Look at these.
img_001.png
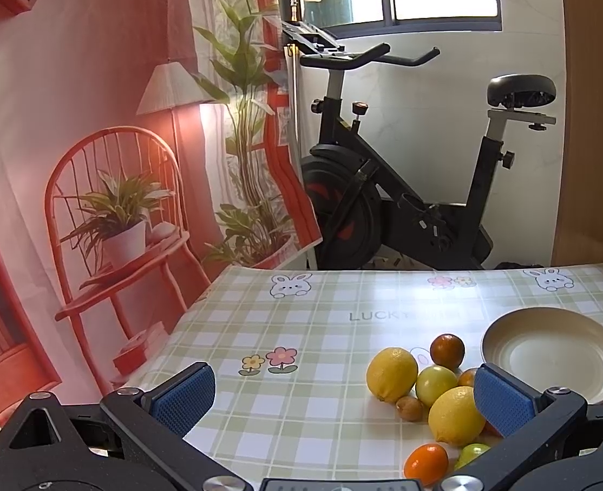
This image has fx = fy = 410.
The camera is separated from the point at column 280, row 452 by 37.9 centimetres.
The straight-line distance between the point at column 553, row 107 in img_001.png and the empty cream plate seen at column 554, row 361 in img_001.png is 105.6 centimetres.
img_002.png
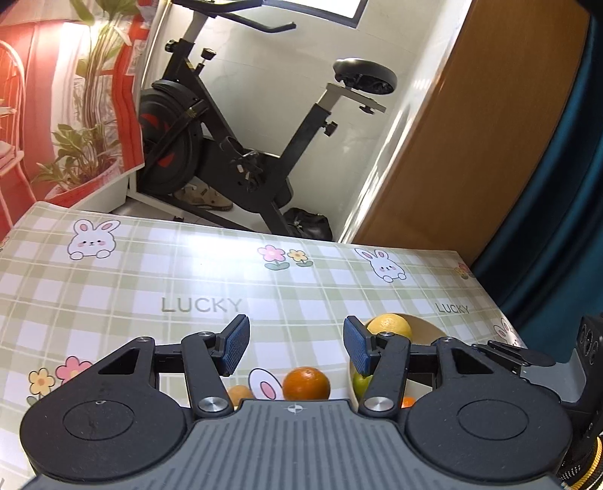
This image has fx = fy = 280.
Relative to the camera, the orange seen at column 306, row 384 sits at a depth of 22.1 centimetres.
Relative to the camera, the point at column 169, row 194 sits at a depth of 112.9 centimetres.
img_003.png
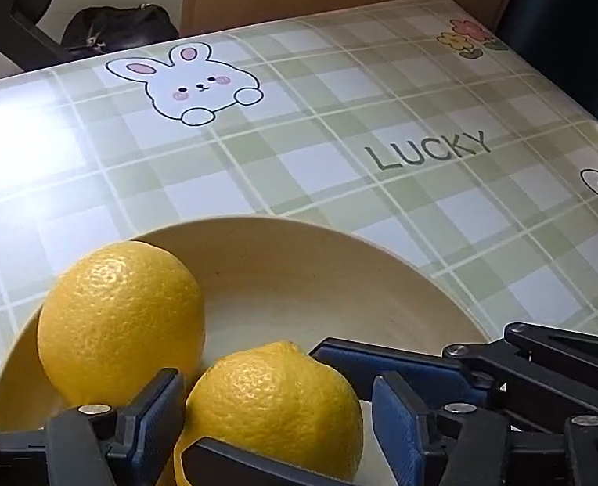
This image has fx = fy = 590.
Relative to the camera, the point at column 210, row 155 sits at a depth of 30.2 centimetres.
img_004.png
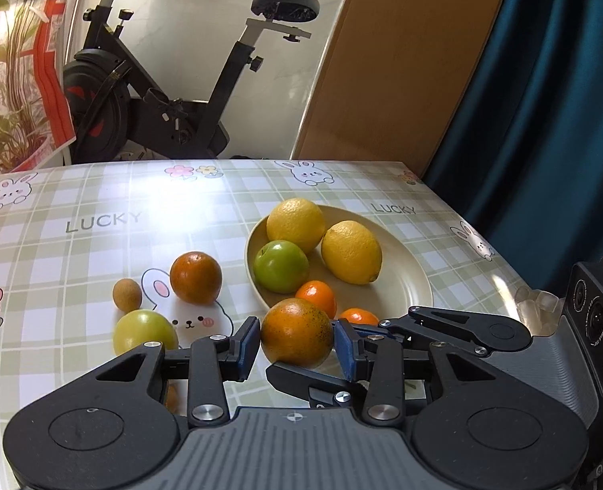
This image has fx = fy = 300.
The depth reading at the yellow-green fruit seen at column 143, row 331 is 15.9 centimetres.
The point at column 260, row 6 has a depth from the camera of 61.1 centimetres.
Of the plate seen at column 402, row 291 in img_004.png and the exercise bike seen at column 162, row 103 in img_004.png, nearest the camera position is the plate.
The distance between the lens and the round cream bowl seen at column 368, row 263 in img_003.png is 24.3 centimetres.
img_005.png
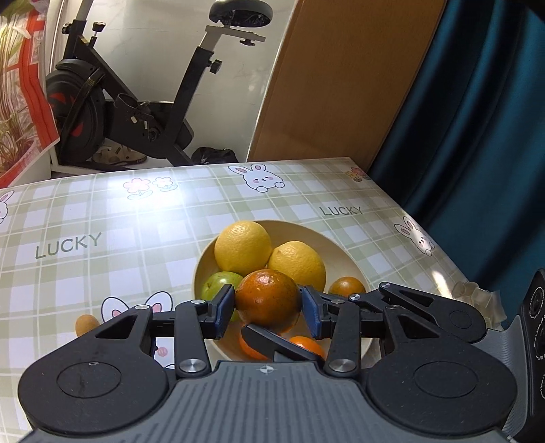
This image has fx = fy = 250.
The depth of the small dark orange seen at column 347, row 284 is 24.7 centimetres.
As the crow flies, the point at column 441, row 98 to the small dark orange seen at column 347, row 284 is 51.4 centimetres.
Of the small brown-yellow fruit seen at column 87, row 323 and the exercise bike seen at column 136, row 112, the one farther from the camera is the exercise bike.
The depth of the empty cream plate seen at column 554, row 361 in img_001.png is 42.1 centimetres.
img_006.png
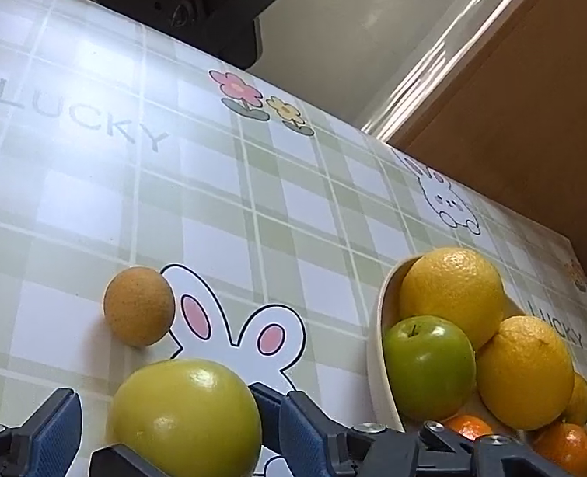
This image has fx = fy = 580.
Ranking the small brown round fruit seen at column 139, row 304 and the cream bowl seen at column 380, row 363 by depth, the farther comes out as the cream bowl.
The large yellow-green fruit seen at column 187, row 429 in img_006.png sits 13.7 centimetres from the camera.
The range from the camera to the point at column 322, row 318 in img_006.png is 27.7 centimetres.
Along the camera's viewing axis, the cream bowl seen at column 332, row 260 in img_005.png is 30.5 centimetres out.
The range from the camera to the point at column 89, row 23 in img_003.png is 104.4 centimetres.
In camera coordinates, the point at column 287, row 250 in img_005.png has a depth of 24.2 centimetres.
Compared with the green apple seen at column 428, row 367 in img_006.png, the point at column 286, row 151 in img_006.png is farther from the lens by 12.4 centimetres.
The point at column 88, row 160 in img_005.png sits 95.6 centimetres from the camera.
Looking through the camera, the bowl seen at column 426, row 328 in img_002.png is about 34.1 centimetres away.
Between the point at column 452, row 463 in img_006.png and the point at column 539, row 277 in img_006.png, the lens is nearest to the point at column 452, row 463 in img_006.png.
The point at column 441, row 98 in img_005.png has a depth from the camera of 42.4 centimetres.
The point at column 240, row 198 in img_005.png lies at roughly 36.9 centimetres from the camera.
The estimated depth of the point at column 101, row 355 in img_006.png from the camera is 18.8 centimetres.
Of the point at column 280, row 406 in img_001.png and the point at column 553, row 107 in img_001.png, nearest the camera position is the point at column 280, row 406 in img_001.png.
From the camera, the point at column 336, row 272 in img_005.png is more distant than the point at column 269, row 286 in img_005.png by 15.5 centimetres.
